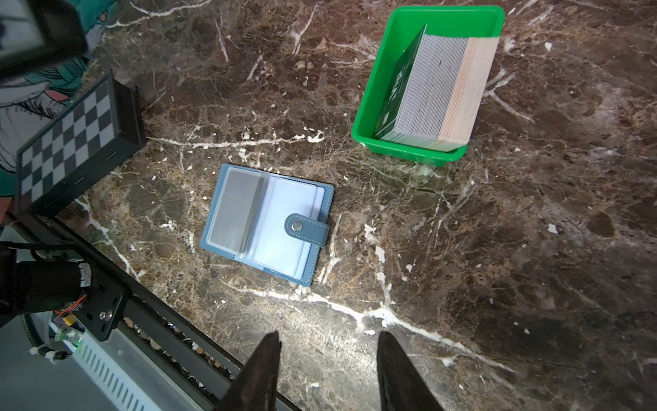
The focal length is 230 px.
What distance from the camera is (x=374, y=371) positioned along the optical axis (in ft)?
0.681

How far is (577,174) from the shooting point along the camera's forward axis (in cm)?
18.6

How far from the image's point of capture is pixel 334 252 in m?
0.239

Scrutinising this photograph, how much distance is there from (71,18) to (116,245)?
0.361 meters

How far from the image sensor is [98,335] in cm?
31.3

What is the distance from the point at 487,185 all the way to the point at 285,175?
0.202 meters

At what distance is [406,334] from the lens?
0.205m

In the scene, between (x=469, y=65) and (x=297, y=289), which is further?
(x=297, y=289)

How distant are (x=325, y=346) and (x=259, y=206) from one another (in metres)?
0.155

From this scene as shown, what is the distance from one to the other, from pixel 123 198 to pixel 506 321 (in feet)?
1.662

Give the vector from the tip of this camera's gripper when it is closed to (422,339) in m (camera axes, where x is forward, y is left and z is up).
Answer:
(0.106, -0.085, -0.052)

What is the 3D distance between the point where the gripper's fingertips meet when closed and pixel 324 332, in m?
0.146

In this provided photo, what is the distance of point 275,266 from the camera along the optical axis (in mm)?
249

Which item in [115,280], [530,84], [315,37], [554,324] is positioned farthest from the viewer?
[115,280]

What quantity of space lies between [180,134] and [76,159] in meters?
0.169

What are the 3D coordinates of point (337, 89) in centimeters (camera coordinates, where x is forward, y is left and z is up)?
(27.2, -1.3, 13.7)

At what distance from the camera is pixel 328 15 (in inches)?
11.63

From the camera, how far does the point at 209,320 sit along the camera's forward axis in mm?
272

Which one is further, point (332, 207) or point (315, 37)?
point (315, 37)

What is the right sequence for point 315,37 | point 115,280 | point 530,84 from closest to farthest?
1. point 530,84
2. point 315,37
3. point 115,280

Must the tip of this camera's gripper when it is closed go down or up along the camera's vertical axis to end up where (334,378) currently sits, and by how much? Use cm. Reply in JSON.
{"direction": "down", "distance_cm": 9.5}

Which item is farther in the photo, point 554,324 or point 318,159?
point 318,159

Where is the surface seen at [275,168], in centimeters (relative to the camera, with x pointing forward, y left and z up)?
(28.0, 6.2, 5.1)

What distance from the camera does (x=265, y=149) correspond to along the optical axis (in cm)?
29.0

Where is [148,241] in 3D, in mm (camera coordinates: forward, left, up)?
(327, 254, -37)

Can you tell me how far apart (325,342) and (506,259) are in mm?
176

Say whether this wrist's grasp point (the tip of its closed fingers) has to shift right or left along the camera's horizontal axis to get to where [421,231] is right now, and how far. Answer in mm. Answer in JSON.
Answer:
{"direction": "right", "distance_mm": 90}
